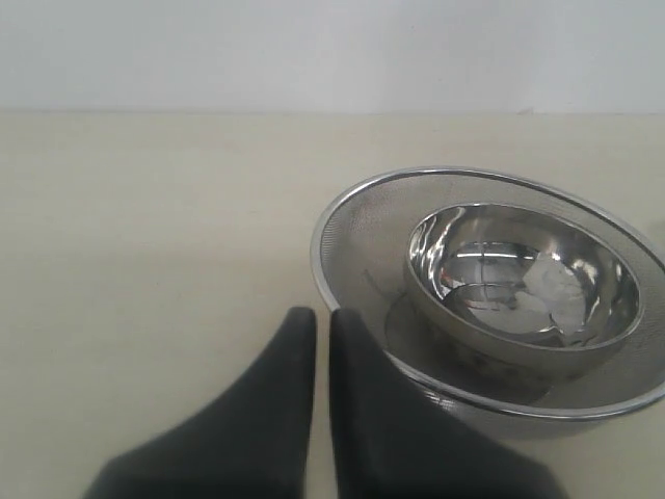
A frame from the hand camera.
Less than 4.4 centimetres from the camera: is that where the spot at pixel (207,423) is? no
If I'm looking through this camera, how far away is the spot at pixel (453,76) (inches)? 25.4 inches
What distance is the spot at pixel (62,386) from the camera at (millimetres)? 305 millimetres
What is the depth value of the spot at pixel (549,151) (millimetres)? 600 millimetres
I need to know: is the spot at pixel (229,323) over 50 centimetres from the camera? no
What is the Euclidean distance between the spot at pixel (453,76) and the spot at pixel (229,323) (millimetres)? 448 millimetres
